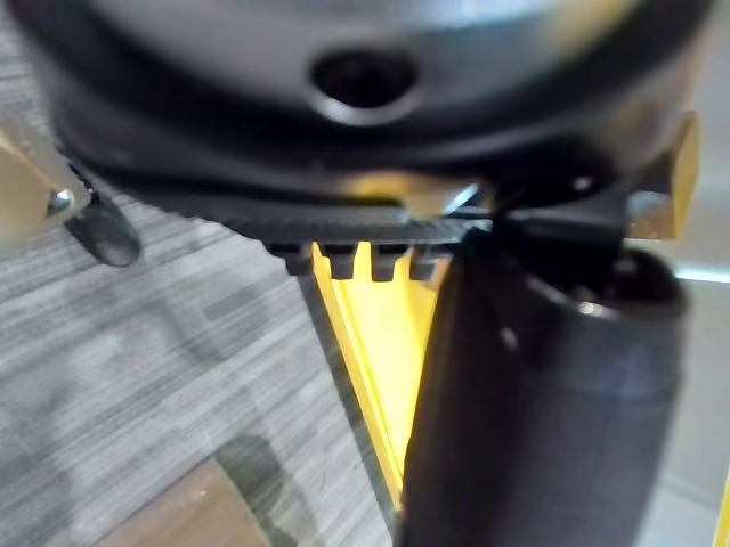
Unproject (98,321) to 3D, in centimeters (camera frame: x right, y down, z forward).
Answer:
(-46.2, 5.1, 55.2)

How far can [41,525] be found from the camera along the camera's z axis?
54.3 cm

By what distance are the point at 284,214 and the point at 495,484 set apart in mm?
59

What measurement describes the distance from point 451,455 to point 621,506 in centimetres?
2.6

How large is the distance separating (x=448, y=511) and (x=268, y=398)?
2.631 feet

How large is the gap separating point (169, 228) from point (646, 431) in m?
0.69

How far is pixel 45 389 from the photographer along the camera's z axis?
1.709 feet

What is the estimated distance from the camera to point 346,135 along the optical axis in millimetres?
47

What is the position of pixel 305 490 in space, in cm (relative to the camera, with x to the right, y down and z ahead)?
(-20.3, 52.9, 89.8)

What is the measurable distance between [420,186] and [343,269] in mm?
77

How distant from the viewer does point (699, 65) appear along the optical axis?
4.6cm

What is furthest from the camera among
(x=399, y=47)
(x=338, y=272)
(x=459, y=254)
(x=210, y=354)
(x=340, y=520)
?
(x=340, y=520)

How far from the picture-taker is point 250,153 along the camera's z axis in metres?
0.05

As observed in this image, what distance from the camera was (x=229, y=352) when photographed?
0.70 metres

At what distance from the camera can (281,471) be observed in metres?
0.82

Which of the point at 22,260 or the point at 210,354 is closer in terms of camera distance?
the point at 22,260

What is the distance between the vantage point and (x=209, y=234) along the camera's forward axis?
63.4 cm

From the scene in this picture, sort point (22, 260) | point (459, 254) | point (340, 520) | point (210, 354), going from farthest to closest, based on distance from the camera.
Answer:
point (340, 520), point (210, 354), point (22, 260), point (459, 254)

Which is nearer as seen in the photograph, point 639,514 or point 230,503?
point 639,514

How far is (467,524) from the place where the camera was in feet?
0.20

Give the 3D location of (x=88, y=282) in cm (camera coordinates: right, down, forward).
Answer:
(-46.4, -1.4, 53.5)

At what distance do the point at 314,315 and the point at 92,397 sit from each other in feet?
1.41

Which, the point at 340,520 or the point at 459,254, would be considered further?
the point at 340,520
